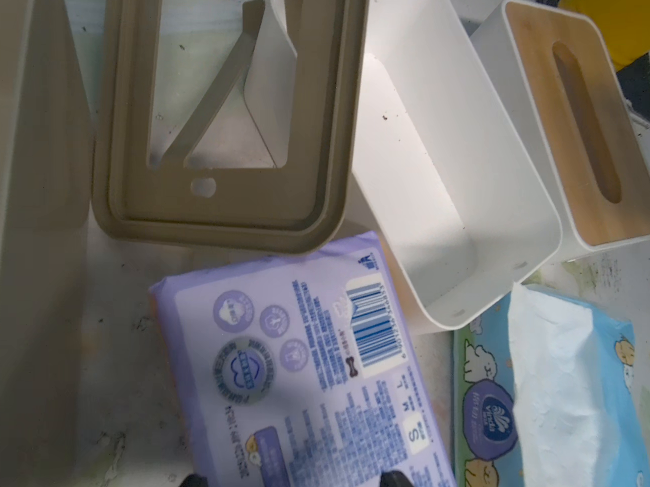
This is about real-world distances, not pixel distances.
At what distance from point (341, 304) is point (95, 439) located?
122 millimetres

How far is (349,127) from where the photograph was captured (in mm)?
128

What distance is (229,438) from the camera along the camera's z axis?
3.69 inches

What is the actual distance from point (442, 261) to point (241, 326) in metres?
0.181

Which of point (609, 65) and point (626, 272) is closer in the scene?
point (609, 65)

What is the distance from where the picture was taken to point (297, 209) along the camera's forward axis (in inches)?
5.13

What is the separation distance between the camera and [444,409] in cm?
21.3

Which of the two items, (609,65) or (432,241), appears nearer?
(432,241)

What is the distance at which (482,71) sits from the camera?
9.13 inches

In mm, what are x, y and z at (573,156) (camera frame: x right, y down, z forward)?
(166, -53, 252)

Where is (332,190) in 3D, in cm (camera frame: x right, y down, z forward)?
(0.2, -1.7, 12.7)

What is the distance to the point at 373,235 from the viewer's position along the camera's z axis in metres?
0.138

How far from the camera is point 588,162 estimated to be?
259 millimetres

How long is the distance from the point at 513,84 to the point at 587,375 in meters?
0.177

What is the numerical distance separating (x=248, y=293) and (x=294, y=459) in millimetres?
52

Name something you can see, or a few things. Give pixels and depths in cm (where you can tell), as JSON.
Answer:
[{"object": "purple tissue pack", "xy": [308, 360], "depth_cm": 11.2}, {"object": "open beige tissue box", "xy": [32, 224]}]

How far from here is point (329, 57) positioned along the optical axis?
0.132 meters

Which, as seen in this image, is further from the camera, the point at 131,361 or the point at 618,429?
the point at 618,429
